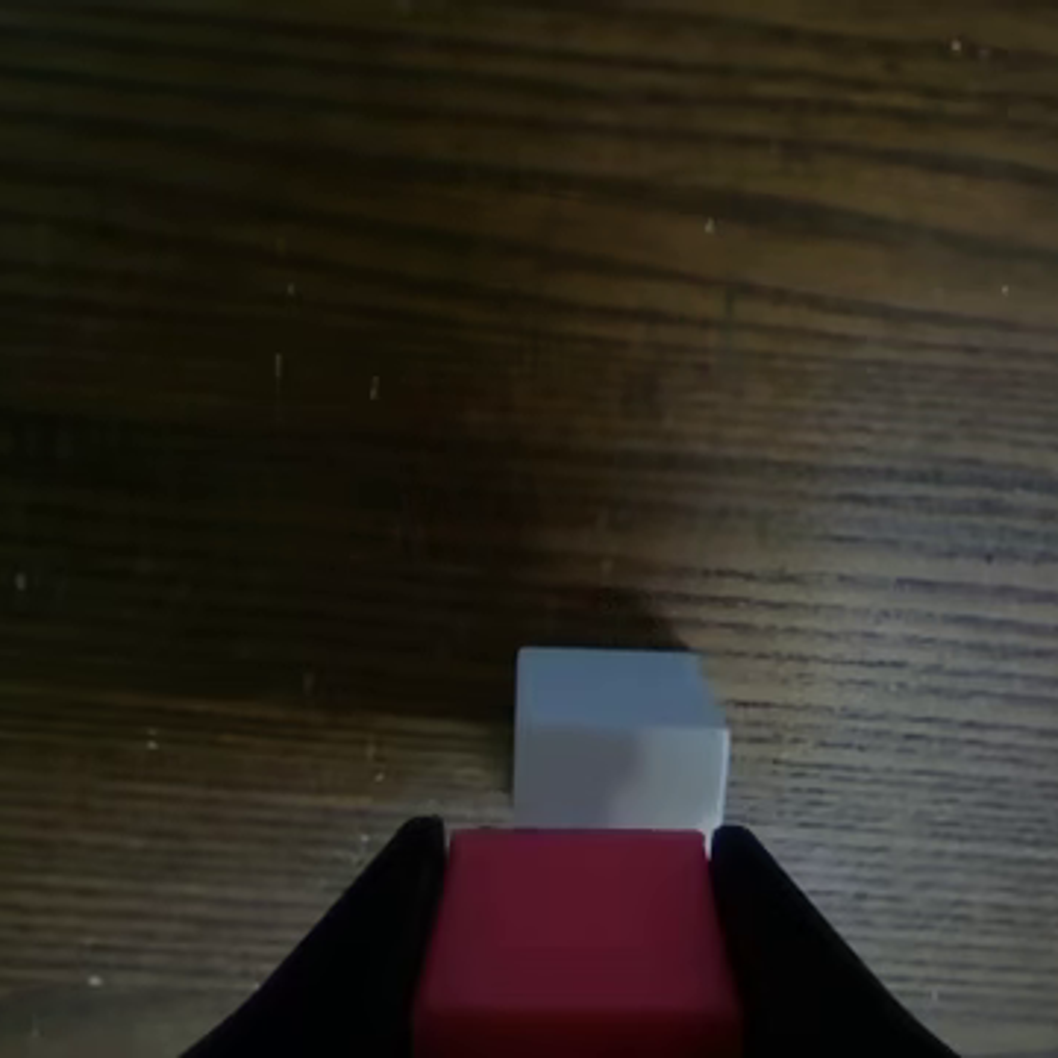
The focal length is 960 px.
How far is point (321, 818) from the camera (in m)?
0.142
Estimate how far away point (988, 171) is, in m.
0.126
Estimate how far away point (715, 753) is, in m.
0.114
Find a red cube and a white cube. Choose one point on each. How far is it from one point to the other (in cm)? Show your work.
Red cube: pixel (577, 947), depth ≈ 7.6 cm
White cube: pixel (621, 742), depth ≈ 11.2 cm
Offset in the image plane ≈ 1.0 cm
Depth offset = 11.2 - 7.6 = 3.6 cm
Straight-line distance = √(offset in the image plane² + depth offset²) = √(1.0² + 3.6²) = 3.7 cm
